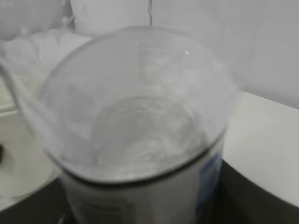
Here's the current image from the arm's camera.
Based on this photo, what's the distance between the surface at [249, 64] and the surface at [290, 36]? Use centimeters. ~7.8 cm
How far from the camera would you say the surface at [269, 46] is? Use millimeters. Maybe 377 mm.
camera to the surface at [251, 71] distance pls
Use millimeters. Depth: 416 mm.
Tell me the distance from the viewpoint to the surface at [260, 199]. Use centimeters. Somewhere near 6.6 cm.
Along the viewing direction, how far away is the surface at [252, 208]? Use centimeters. 6.1 cm.
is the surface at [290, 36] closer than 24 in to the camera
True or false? True.
